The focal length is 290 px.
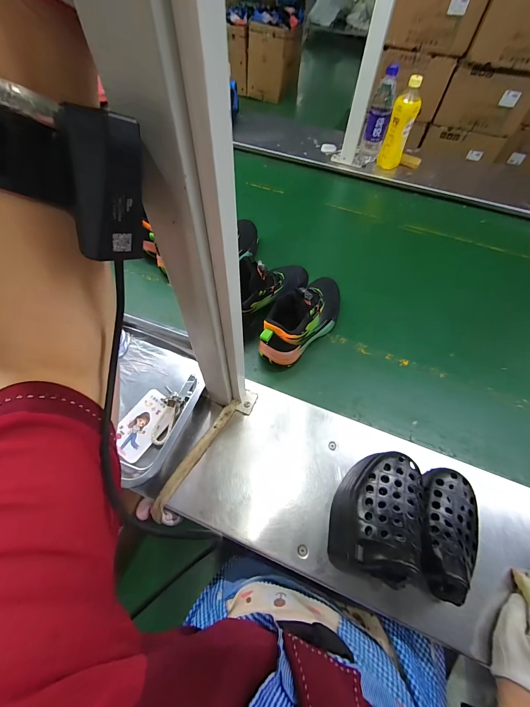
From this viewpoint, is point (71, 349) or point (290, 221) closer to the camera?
point (71, 349)

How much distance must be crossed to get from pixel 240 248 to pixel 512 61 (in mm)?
2159

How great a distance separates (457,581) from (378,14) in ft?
3.530

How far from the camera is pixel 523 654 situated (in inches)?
12.92

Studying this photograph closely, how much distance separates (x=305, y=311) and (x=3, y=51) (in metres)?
0.429

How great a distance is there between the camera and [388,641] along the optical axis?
386 mm

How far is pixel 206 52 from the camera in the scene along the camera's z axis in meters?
0.136

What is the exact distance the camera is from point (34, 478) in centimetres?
14.7

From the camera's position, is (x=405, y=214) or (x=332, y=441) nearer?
(x=332, y=441)

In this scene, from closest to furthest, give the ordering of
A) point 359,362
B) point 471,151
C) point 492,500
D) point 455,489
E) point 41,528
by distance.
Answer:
point 41,528 → point 455,489 → point 492,500 → point 359,362 → point 471,151

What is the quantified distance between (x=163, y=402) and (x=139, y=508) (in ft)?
0.537

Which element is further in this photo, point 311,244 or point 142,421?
point 311,244

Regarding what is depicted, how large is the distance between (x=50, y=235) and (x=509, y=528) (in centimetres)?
63.4

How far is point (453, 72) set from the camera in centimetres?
176.5

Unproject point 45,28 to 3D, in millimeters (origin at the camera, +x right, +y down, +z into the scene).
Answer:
(-102, -151, 135)

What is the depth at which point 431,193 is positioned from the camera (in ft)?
2.879

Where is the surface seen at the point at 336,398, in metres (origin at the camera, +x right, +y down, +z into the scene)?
(0.134, 0.085, 0.550)

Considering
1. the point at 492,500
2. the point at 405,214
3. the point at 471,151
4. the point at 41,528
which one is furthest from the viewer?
the point at 471,151

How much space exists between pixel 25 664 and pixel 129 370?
46.6cm

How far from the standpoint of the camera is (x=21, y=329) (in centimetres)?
17.5

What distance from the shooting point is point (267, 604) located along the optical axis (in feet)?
1.242

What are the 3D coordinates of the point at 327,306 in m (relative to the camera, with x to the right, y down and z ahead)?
(0.130, -0.099, 0.609)

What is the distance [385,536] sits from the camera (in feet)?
1.069
